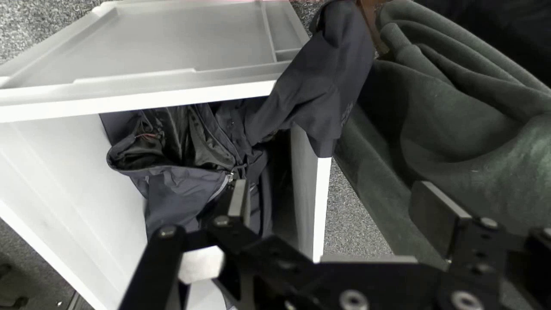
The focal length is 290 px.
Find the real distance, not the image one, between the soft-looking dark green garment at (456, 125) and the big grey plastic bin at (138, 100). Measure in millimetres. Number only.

310

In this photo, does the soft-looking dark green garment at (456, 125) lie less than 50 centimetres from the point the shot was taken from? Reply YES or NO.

YES

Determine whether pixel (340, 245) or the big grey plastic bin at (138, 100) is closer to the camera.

big grey plastic bin at (138, 100)

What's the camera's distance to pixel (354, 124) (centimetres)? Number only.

44.5

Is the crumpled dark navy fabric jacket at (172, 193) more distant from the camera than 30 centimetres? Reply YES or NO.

YES

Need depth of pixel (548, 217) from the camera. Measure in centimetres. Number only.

21.0

